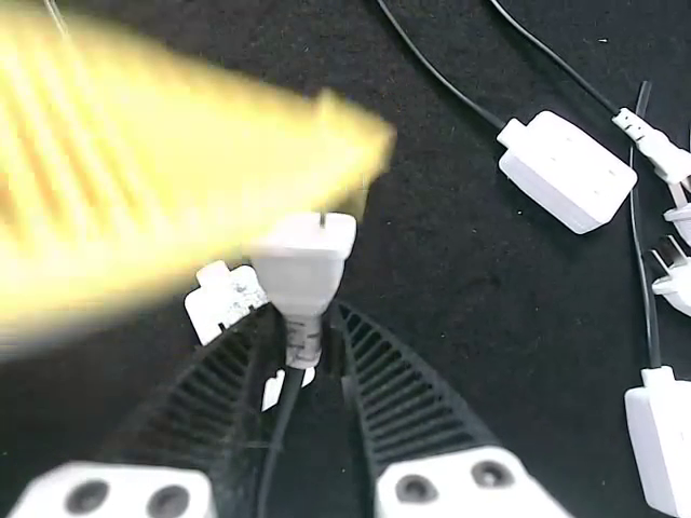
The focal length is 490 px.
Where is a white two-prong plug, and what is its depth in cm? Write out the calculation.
Pixel: (298, 261)
Edges: (256, 272), (334, 295)
Apparent size = √((334 - 256)² + (295 - 272)²) = 81 px
Actual size ≈ 1.9 cm
Depth = focal length · actual size / apparent size = 490 · 1.9 / 81 = 11.5 cm
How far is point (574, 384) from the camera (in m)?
0.209
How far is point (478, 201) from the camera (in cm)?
21.5
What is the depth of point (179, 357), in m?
0.188
